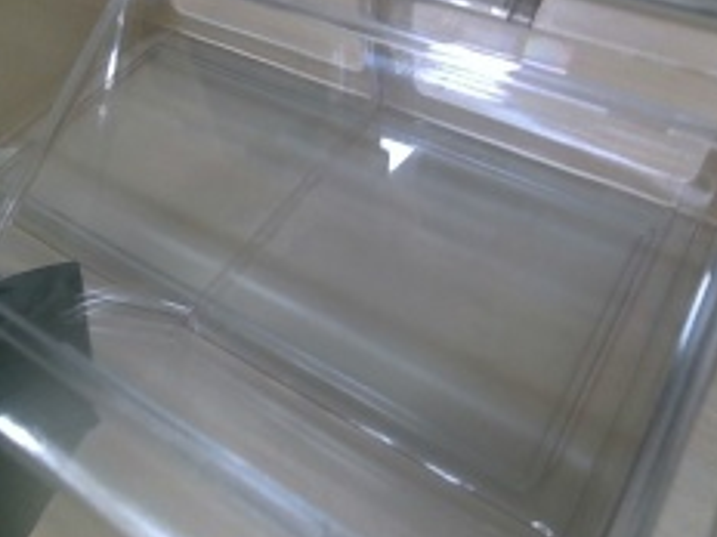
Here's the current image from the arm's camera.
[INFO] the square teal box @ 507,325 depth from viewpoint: Not in frame.
[INFO] distance from camera to the surface at 412,313: 21.6 cm.
[INFO] sensor-to-drawer @ 366,260 distance: 22.9 cm.
